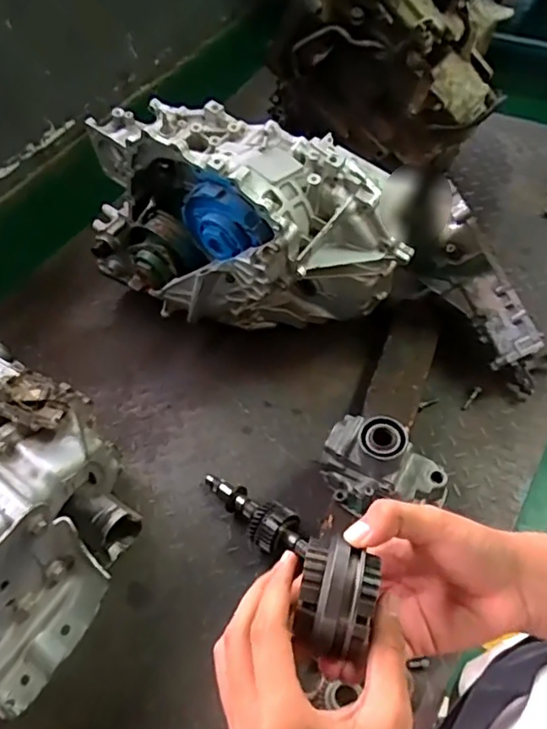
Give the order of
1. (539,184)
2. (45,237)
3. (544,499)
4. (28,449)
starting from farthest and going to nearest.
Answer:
(45,237) > (544,499) > (539,184) > (28,449)

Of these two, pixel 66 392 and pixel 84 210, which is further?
pixel 84 210

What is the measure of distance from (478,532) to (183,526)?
0.59 metres

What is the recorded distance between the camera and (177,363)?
1.09 m

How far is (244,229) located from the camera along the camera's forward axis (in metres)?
0.82

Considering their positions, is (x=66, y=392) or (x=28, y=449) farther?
(x=66, y=392)

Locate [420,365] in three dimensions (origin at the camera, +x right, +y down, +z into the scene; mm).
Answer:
(252, 2, 982)

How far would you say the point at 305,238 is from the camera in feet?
2.69

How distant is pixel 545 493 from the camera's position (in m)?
1.58

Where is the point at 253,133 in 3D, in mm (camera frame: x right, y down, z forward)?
(-31, -356, 887)

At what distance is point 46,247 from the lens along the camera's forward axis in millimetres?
2318

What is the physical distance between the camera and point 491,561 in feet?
1.20

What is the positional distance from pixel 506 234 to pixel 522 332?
1.287 ft

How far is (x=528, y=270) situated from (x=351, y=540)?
3.164 feet

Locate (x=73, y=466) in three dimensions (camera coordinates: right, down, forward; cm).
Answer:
(-23.5, 12.0, 67.7)

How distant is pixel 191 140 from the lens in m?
0.90

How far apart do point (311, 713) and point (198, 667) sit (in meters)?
0.53

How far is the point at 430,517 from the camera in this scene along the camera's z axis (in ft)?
1.19

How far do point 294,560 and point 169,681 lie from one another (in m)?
0.52

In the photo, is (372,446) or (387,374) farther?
(387,374)

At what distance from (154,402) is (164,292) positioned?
20.6cm

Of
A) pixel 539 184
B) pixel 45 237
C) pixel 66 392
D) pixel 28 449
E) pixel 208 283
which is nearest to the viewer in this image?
pixel 28 449

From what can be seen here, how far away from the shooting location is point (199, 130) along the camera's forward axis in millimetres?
903
